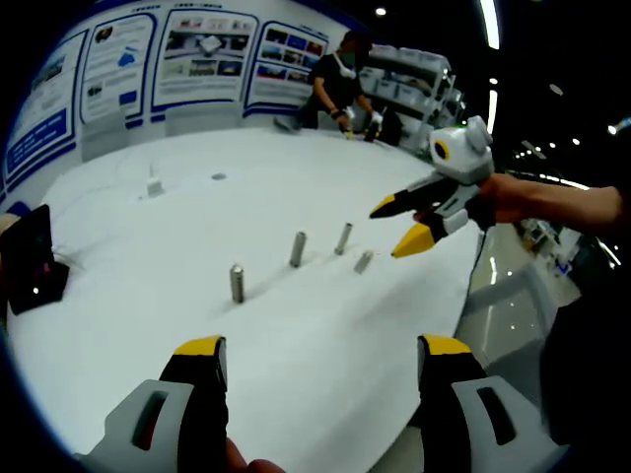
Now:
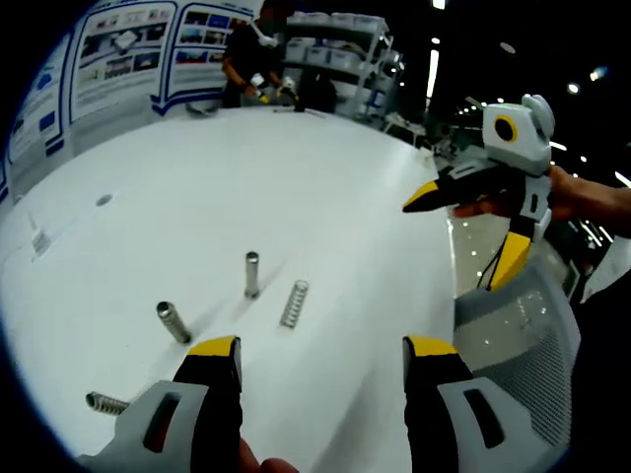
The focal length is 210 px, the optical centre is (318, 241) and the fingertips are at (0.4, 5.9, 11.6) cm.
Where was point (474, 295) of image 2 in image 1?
[482, 290]
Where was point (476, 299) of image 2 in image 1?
[481, 294]
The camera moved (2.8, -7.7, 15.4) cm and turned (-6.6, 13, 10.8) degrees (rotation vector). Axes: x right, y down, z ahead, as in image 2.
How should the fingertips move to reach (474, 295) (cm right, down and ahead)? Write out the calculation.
In image 1: (482, 290)
Lens distortion: too large to triangulate
Estimated depth ~ 24.2 cm
Right of the camera ~ 23.3 cm
Down from the camera ~ 8.0 cm
From the fingertips = (right, down, depth) - fingertips = (23.3, 8.0, 24.2) - (0.4, 5.9, 11.6) = (22.9, 2.1, 12.6) cm
Between the fingers? no
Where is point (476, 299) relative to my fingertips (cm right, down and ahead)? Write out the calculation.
In image 1: (481, 294)
Lens distortion: too large to triangulate
Estimated depth ~ 23.6 cm
Right of the camera ~ 23.3 cm
Down from the camera ~ 8.5 cm
From the fingertips = (right, down, depth) - fingertips = (23.3, 8.5, 23.6) - (0.4, 5.9, 11.6) = (22.9, 2.6, 12.0) cm
Between the fingers? no
